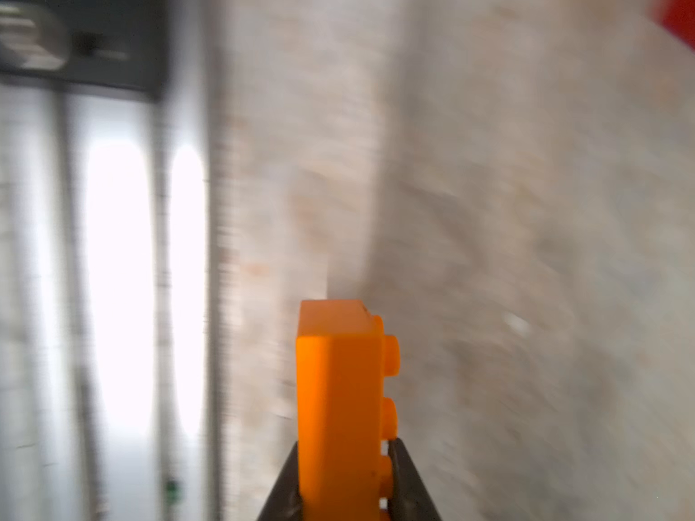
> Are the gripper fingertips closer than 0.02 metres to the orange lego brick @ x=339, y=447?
No
